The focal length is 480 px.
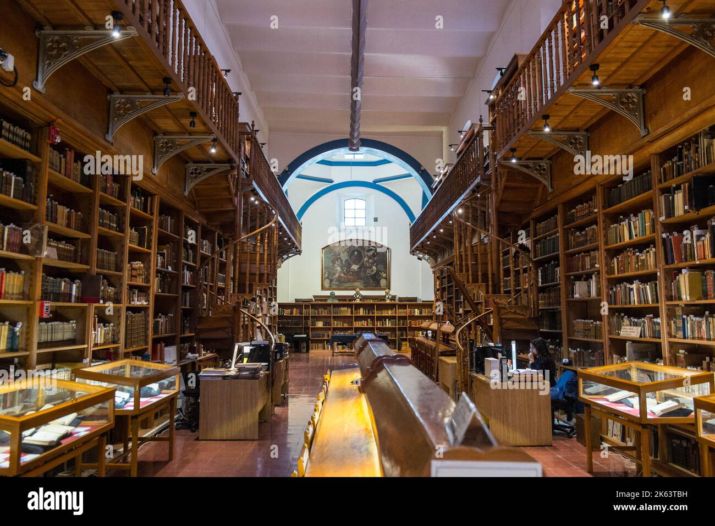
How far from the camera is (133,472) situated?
358 cm

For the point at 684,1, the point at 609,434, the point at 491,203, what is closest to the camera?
the point at 684,1

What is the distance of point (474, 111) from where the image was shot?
12.1 metres

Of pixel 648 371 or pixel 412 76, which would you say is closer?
pixel 648 371

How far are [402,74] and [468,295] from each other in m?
8.32

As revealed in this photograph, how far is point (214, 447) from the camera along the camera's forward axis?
4777 millimetres

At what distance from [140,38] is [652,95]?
454cm

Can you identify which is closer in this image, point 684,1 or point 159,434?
point 684,1

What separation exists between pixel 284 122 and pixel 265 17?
17.8 feet

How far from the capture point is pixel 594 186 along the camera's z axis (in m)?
5.83

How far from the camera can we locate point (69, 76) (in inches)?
164

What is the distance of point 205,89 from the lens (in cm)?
578

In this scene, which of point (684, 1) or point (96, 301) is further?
point (96, 301)

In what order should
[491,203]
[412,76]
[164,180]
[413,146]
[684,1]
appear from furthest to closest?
1. [413,146]
2. [412,76]
3. [491,203]
4. [164,180]
5. [684,1]

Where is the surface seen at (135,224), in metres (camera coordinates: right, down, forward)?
(-2.82, -0.49, 6.13)

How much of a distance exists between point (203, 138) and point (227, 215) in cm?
286

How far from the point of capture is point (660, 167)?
4.64 metres

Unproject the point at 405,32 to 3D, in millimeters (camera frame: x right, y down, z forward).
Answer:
(1104, -5353, 11211)

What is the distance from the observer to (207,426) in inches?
199

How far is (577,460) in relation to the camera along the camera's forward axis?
4.30 metres

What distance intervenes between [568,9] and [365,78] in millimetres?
9028

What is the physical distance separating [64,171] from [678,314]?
222 inches
